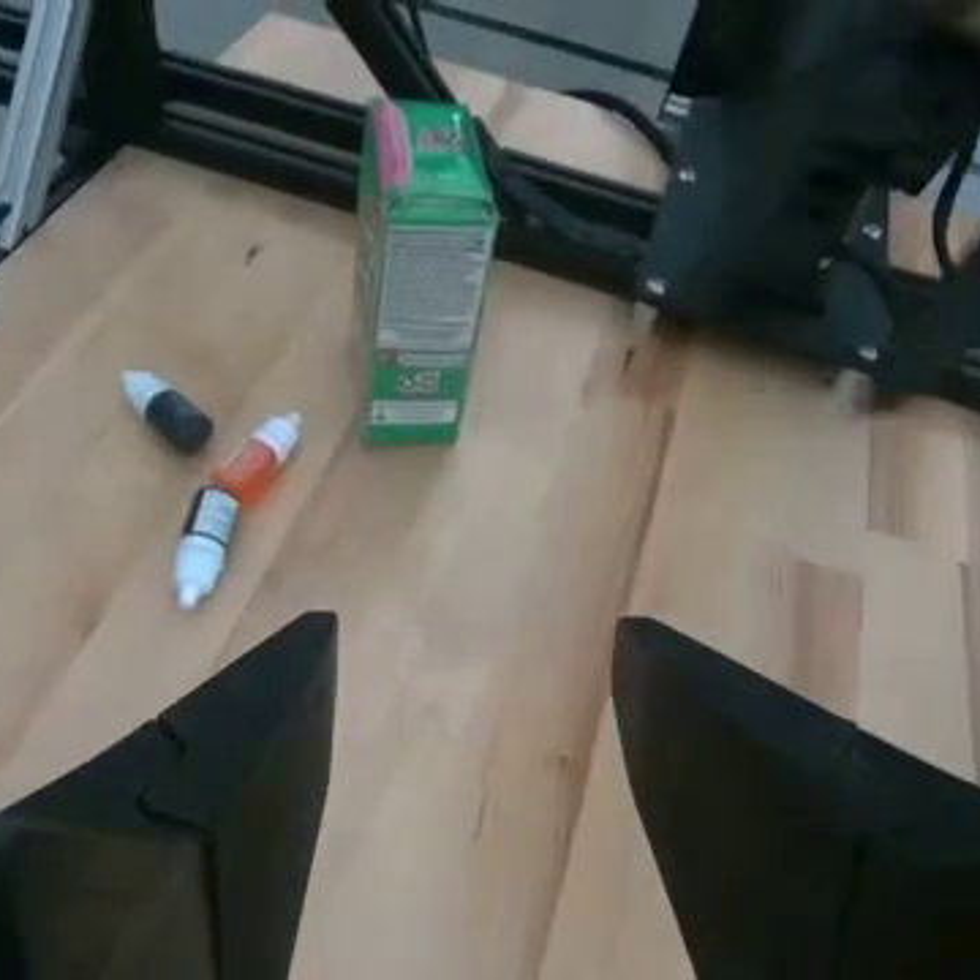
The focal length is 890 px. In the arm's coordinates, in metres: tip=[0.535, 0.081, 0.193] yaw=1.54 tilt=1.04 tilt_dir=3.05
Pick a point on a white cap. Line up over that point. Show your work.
White cap: at (140, 385)
Spot straight below the gripper: (375, 970)
Gap right in the picture ≈ -0.108 m
Gap up in the picture ≈ 0.220 m
Picture right, in the arm's axes = (cos(yaw), sin(yaw)) = (cos(1.54), sin(1.54)) = (0.031, 1.000)
Picture up, in the arm's axes = (-sin(yaw), cos(yaw)) = (-1.000, 0.031)
Move = gap right × picture right + gap up × picture up = -0.108 × (0.031, 1.000) + 0.220 × (-1.000, 0.031) = (-0.223, -0.101) m
New position = tip + move = (0.535, 0.081) + (-0.223, -0.101) = (0.312, -0.020) m
Length of the move = √((-0.223)² + (-0.101)²) = 0.245 m
Already lined up (within 0.02 m)? 0.245 ≥ 0.02, so no
